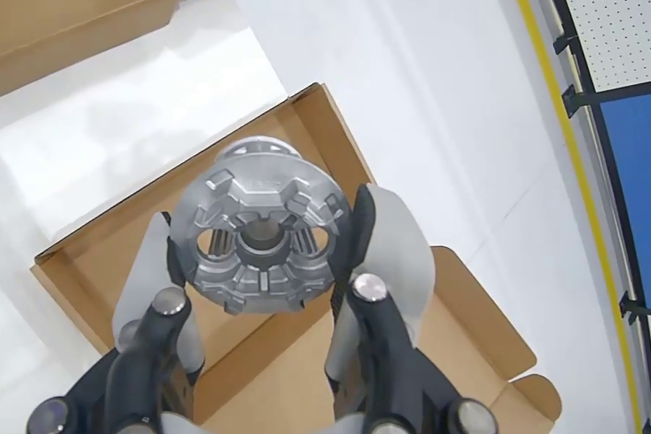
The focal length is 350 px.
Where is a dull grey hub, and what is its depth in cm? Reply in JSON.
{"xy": [262, 206], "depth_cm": 10.5}
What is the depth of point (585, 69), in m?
1.449
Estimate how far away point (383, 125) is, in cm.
118.5
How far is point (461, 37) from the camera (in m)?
1.357
